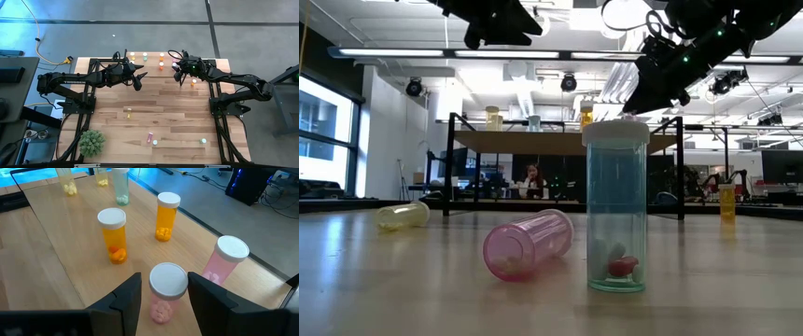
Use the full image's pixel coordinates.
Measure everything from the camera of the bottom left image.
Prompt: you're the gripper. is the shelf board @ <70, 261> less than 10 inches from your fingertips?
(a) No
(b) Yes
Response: (b) Yes

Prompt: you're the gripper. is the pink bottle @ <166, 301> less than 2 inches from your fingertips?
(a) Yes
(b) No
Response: (a) Yes

